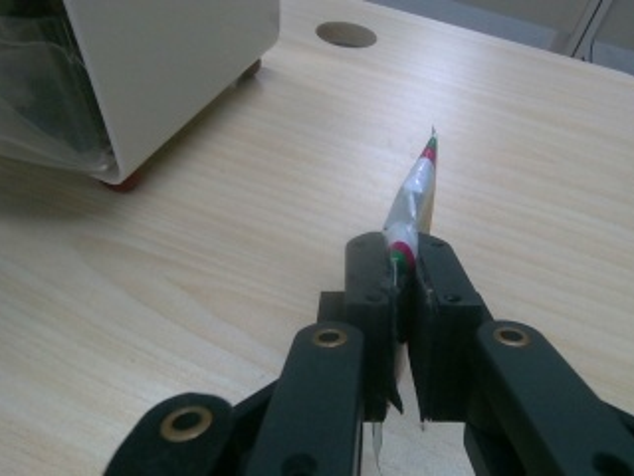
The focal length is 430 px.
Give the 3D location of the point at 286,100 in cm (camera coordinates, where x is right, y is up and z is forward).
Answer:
(-1.8, 8.5, 26.7)

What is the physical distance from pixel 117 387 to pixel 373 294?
0.11 m

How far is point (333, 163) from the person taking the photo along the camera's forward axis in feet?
0.75

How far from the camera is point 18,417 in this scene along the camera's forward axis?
13.7 centimetres

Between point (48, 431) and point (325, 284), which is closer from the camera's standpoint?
point (48, 431)

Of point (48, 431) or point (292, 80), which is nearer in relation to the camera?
point (48, 431)

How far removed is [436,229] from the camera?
7.96 inches

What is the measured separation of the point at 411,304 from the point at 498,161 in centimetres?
18.5

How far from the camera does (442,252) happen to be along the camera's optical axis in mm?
92

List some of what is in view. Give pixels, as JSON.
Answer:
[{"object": "thin silver sachet", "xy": [413, 195]}]

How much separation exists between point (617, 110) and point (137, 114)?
1.054 feet

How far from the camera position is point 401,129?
0.26m

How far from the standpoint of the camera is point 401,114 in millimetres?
267

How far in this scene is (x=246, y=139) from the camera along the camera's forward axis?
0.776ft

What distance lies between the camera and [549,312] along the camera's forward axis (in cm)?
17.4

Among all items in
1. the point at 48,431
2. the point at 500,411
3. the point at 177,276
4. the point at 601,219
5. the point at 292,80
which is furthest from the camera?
the point at 292,80

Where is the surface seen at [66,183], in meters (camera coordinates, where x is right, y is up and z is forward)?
(-0.113, 0.025, 0.205)

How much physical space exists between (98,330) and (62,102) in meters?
0.08
